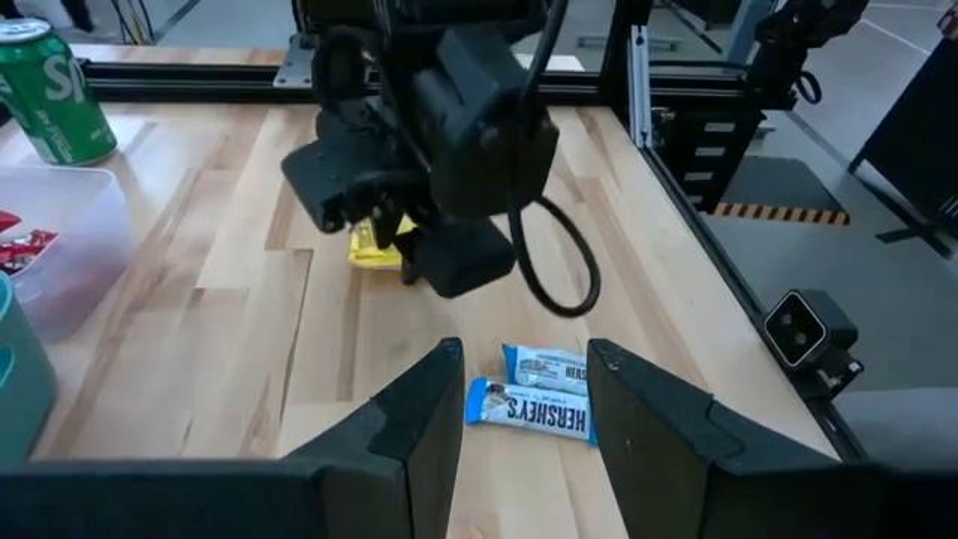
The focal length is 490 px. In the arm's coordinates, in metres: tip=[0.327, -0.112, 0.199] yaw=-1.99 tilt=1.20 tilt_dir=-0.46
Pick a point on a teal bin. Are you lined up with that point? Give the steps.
Teal bin: pixel (27, 379)
Where the gripper would land if it went straight down: below the picture
Offset right in the picture ≈ -0.258 m
Offset up in the picture ≈ 0.097 m
Picture right, in the arm's axes = (cos(yaw), sin(yaw)) = (cos(-1.99), sin(-1.99)) = (-0.407, -0.913)
Picture up, in the arm's axes = (-sin(yaw), cos(yaw)) = (0.913, -0.407)
Move = offset right × picture right + offset up × picture up = -0.258 × (-0.407, -0.913) + 0.097 × (0.913, -0.407) = (0.194, 0.196) m
New position = tip + move = (0.327, -0.112) + (0.194, 0.196) = (0.521, 0.084) m
Distance to move = √(0.194² + 0.196²) = 0.276 m
Lined up (within 0.02 m)? 0.276 ≥ 0.02, so no
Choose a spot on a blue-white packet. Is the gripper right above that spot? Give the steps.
Blue-white packet: pixel (533, 409)
Where the gripper would land if it went straight down: below the picture
Offset right in the picture ≈ 0.040 m
Offset up in the picture ≈ 0.110 m
Picture right, in the arm's axes = (cos(yaw), sin(yaw)) = (cos(-1.99), sin(-1.99)) = (-0.407, -0.913)
Picture up, in the arm's axes = (-sin(yaw), cos(yaw)) = (0.913, -0.407)
Move = offset right × picture right + offset up × picture up = 0.040 × (-0.407, -0.913) + 0.110 × (0.913, -0.407) = (0.084, -0.081) m
New position = tip + move = (0.327, -0.112) + (0.084, -0.081) = (0.411, -0.193) m
Distance to move = √(0.084² + (-0.081)²) = 0.117 m
Lined up (within 0.02 m)? 0.117 ≥ 0.02, so no
